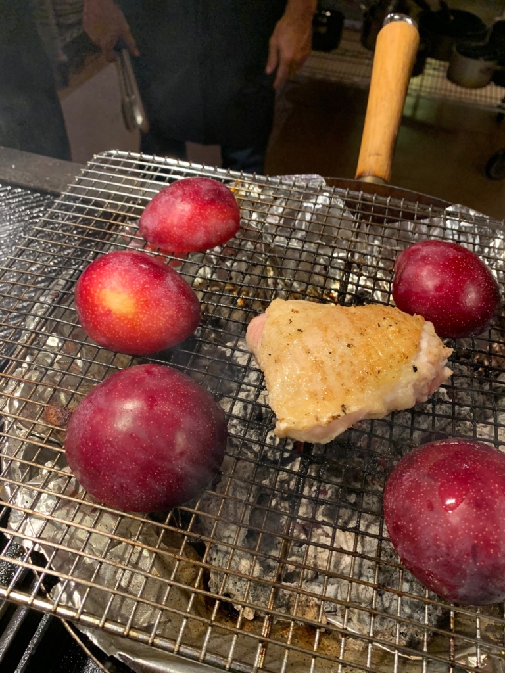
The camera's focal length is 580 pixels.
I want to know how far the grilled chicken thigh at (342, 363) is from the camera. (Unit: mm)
about 285 mm
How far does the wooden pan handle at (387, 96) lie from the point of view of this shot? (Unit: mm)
about 406 mm
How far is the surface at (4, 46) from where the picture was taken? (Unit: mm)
about 501 mm
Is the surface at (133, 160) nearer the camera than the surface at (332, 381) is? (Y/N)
N
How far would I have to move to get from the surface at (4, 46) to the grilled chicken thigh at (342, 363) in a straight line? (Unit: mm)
about 428 mm
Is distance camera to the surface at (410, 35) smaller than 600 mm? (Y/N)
Y
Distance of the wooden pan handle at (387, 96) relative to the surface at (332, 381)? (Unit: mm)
about 233 mm
